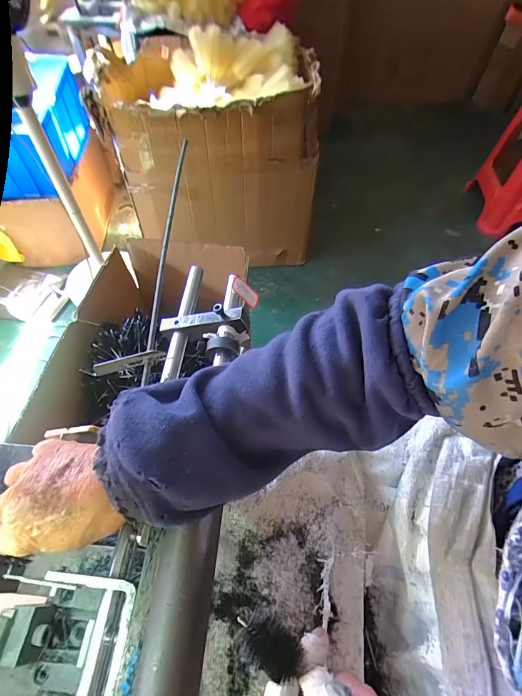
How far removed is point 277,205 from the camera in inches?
52.01

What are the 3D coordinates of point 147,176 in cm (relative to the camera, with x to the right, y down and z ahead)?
(-35.9, -54.1, 112.1)

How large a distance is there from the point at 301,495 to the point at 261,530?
51 millimetres

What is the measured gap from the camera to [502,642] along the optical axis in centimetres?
16.4

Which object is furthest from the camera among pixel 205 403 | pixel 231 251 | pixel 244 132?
pixel 244 132

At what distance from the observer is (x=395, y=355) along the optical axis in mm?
220

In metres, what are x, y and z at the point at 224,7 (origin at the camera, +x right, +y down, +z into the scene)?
(-0.146, -1.354, 1.413)

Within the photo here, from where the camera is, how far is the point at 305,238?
1.429 m

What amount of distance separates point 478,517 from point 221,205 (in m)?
1.191

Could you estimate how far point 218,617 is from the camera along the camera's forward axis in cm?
31.7

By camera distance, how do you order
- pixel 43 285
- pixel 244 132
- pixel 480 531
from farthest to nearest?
pixel 43 285 > pixel 244 132 > pixel 480 531

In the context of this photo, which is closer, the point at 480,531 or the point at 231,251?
the point at 480,531

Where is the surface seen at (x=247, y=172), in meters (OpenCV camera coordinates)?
(-0.044, -0.570, 1.153)

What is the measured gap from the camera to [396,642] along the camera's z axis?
13.80 inches

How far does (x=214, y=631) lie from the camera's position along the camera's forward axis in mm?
311

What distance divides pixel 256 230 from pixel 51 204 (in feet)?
2.495

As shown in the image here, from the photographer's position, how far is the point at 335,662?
302mm

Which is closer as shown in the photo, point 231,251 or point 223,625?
point 223,625

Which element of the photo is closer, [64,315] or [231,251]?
[231,251]

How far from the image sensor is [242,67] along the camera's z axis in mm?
1177

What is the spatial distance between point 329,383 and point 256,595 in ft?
0.750

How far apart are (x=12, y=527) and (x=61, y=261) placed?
60.19 inches

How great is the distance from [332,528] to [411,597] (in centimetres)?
9.4
